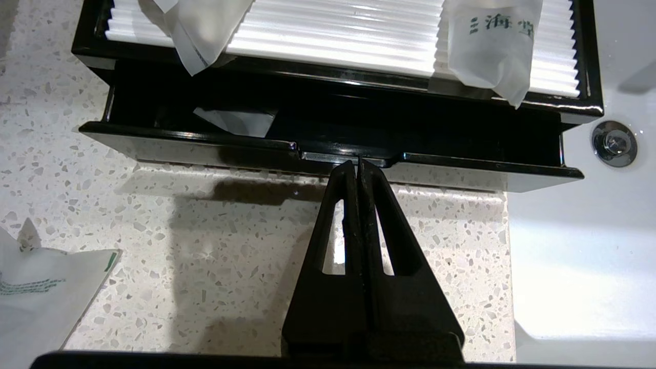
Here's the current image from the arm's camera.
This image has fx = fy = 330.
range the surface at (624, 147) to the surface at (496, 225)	12.4 inches
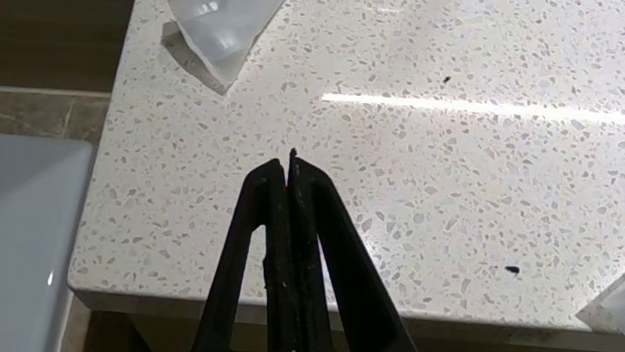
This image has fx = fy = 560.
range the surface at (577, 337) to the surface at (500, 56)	6.5 inches
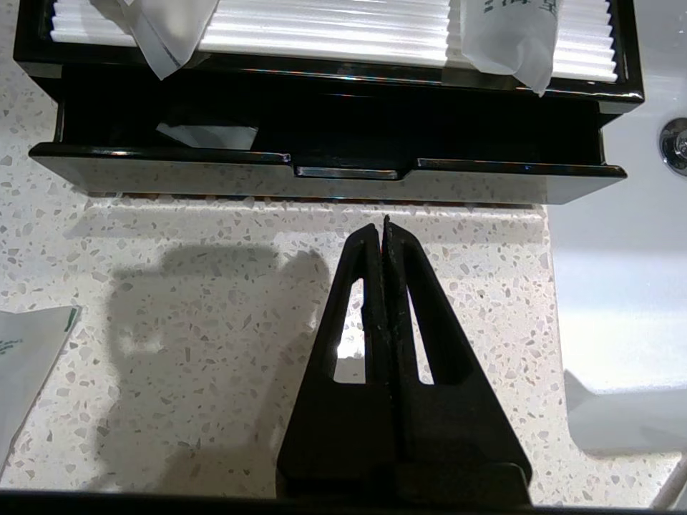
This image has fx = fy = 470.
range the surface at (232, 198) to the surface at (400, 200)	3.1 inches
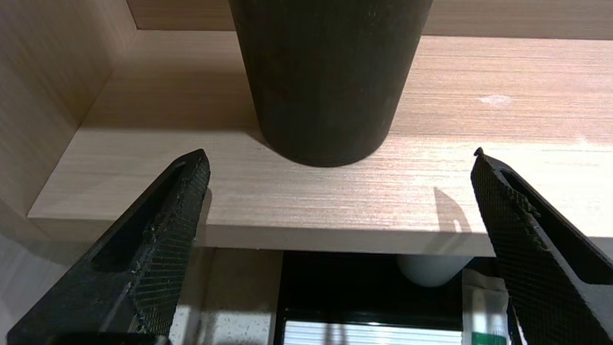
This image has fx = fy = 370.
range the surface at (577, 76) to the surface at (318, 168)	6.0 inches
